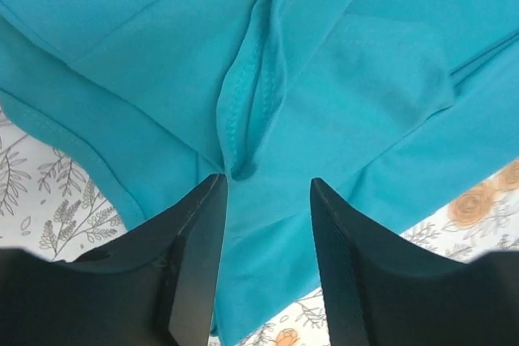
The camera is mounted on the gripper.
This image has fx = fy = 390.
Work out how far the gripper fingertips are from the teal cloth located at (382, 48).
0.124 meters.
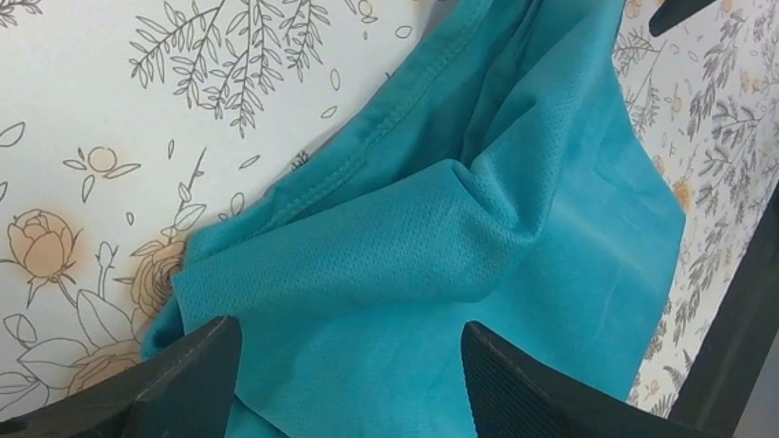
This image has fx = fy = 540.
Work out how far the gripper fingertips are from the teal cloth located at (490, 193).
0.059 meters.
